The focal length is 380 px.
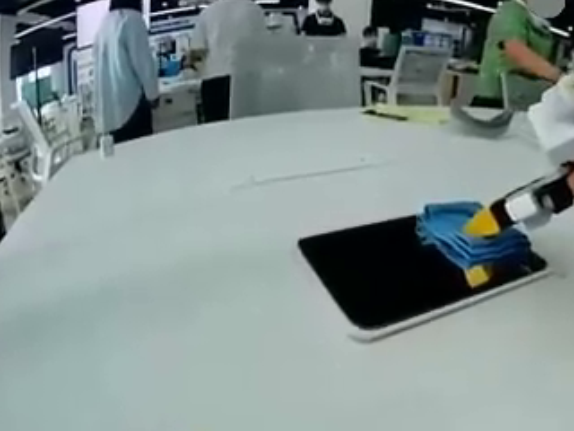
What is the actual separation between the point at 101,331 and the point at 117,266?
0.115m

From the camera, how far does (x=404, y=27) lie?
4025 mm

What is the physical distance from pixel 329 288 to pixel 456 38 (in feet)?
20.358

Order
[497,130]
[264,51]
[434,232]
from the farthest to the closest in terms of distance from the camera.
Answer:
[264,51], [497,130], [434,232]

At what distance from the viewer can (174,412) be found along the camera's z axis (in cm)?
23.4

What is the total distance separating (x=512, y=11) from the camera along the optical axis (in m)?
1.386

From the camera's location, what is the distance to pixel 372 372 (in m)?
0.246

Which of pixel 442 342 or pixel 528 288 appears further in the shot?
pixel 528 288

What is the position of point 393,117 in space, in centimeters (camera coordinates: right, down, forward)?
(29.8, -29.4, 106.7)

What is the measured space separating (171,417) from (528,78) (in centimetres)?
185.2

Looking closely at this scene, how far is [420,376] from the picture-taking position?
235 millimetres

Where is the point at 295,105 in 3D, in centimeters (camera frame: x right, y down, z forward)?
(1.1, -37.8, 127.9)

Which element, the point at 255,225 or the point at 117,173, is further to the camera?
the point at 117,173

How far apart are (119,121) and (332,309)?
7.486 ft

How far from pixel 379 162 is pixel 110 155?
722 millimetres

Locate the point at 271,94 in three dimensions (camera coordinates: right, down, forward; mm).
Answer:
(-71, -409, 1259)

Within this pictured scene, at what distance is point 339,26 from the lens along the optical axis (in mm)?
4211

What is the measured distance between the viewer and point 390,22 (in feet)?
13.019

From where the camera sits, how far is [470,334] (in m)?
0.265

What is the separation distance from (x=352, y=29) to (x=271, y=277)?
6136mm

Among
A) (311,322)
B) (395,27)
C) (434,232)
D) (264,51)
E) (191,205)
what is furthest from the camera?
(395,27)

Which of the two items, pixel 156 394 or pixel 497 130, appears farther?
pixel 497 130

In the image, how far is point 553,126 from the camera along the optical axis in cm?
27.4
